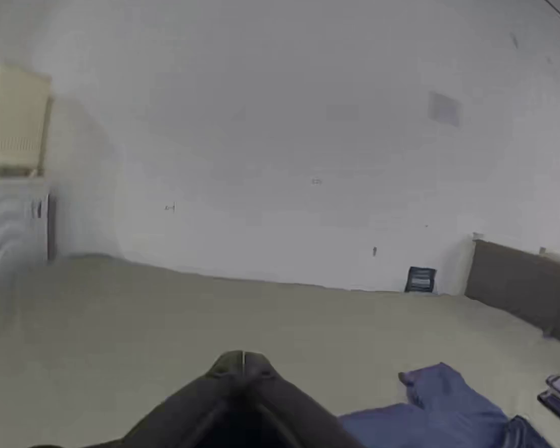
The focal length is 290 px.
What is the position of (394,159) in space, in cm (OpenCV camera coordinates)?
(56.2, -31.5, 131.2)

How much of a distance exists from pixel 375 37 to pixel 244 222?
1157mm

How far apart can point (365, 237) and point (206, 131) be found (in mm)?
878

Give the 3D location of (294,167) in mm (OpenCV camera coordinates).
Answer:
(68, -252, 1260)

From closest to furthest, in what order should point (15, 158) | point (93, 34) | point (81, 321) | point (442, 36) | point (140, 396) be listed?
point (140, 396) → point (81, 321) → point (15, 158) → point (93, 34) → point (442, 36)

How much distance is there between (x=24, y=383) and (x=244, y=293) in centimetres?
81.9

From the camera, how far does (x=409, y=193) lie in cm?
133.9

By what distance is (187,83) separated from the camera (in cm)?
116.4

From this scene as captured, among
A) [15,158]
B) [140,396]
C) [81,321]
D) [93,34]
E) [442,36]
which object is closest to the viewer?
[140,396]

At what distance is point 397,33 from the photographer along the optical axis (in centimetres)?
124.8

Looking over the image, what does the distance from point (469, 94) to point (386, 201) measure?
86.8 centimetres

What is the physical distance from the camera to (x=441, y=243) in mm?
1388

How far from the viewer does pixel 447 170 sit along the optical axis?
1.352 m

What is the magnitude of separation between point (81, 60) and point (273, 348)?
5.167ft

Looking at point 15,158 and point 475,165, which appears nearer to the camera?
point 15,158

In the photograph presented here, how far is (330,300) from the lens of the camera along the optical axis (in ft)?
3.646

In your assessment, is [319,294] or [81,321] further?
[319,294]

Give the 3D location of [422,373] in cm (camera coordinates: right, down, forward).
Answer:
(35.7, 35.5, 58.8)

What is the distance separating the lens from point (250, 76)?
1194 mm

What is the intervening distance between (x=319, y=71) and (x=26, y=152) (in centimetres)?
142.1

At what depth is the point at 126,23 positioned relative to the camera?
1.082m

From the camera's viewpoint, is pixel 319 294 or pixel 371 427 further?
pixel 319 294

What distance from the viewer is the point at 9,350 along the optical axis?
0.381 metres
